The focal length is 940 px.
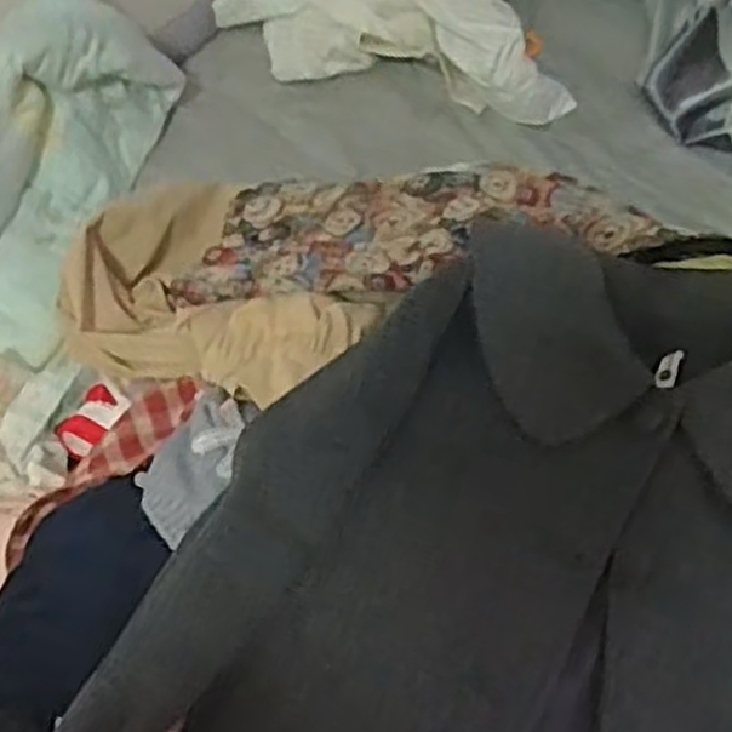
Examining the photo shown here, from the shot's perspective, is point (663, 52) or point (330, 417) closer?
point (330, 417)

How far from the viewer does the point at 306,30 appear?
1.202 meters

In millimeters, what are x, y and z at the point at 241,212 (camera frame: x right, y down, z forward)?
(-116, -142, 887)

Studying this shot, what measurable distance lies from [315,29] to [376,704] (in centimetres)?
90.5

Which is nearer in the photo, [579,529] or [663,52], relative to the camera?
[579,529]

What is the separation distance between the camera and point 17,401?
3.137 feet

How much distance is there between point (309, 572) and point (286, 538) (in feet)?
0.083

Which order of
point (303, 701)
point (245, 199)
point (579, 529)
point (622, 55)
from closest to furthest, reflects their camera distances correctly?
1. point (303, 701)
2. point (579, 529)
3. point (245, 199)
4. point (622, 55)

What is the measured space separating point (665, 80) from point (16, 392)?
2.817 feet

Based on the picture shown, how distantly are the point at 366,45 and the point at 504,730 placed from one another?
2.966 feet

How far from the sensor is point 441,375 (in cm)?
66.9

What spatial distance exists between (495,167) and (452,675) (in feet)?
1.634

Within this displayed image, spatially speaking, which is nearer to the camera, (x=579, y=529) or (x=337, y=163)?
(x=579, y=529)

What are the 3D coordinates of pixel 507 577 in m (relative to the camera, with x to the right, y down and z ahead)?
(0.087, 0.130, 0.576)

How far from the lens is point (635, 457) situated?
64.7 centimetres

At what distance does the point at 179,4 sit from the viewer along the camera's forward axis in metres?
1.251

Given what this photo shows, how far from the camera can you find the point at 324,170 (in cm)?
112.2

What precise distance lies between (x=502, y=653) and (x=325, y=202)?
1.549ft

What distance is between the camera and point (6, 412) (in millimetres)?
948

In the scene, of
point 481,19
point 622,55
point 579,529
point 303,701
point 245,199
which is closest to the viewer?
point 303,701

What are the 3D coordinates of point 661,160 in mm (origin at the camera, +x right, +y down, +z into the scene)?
(360, -250, 1157)

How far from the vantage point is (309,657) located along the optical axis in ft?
1.856

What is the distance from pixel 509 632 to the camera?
558 mm
